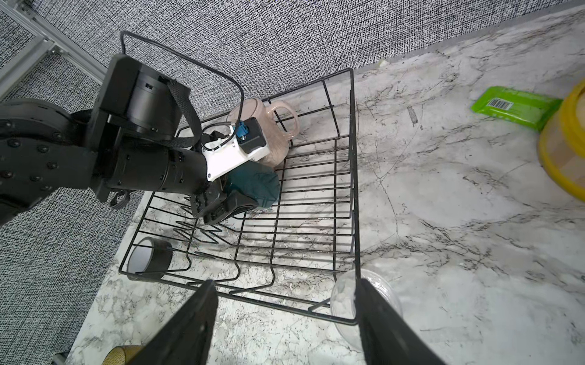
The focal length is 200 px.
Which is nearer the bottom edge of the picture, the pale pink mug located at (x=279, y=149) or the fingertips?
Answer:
the fingertips
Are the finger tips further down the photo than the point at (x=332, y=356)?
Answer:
no
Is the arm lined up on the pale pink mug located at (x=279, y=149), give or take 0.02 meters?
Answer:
no
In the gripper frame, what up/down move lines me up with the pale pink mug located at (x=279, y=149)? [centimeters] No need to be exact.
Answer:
down 5 centimeters
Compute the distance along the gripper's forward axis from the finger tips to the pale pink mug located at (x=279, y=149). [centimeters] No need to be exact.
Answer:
around 33 centimeters
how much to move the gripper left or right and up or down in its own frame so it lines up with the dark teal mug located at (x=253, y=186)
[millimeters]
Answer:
left 52 millimeters, then down 67 millimeters
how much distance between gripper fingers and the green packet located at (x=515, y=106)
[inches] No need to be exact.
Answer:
around 16 inches
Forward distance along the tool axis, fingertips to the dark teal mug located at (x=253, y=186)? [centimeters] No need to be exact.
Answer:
around 22 centimeters
